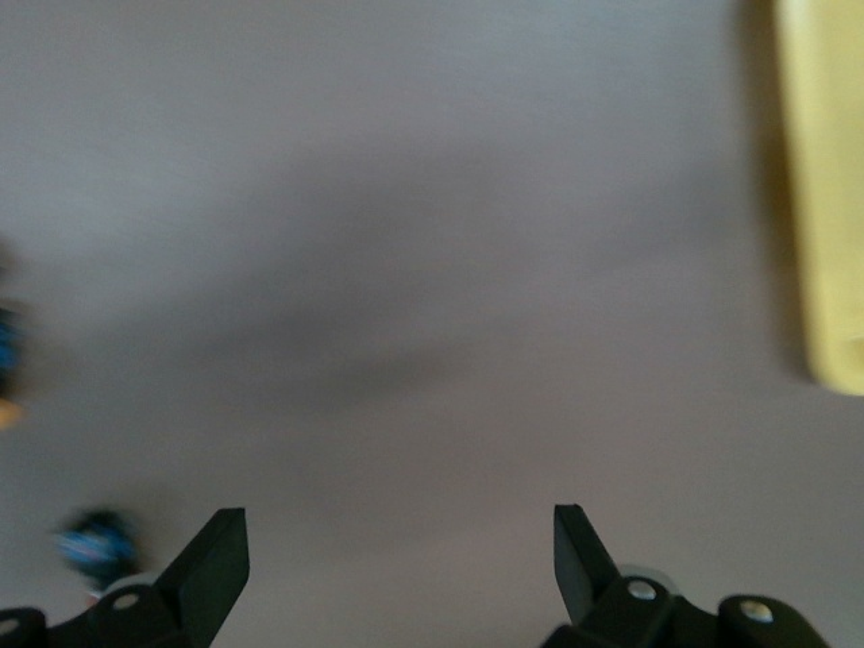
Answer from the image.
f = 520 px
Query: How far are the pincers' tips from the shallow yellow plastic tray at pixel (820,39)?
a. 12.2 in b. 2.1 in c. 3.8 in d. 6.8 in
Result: a
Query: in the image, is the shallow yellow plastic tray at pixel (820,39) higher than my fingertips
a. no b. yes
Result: b
